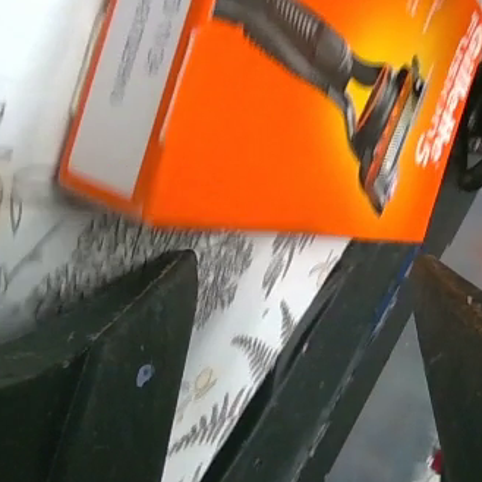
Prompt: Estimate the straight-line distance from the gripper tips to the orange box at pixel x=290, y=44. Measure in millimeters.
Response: 57mm

